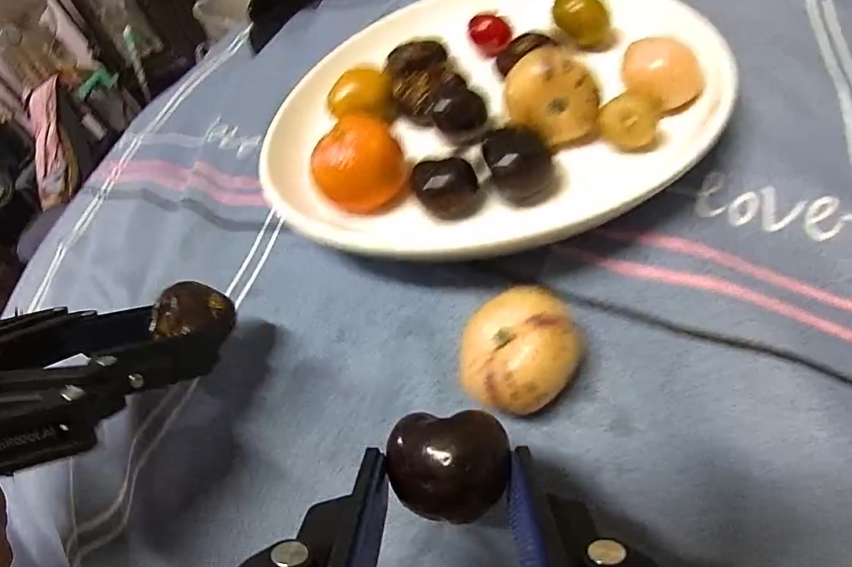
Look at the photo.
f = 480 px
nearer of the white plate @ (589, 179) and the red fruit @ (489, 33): the white plate
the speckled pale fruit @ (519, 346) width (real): 38mm
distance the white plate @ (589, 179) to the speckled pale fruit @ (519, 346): 96mm
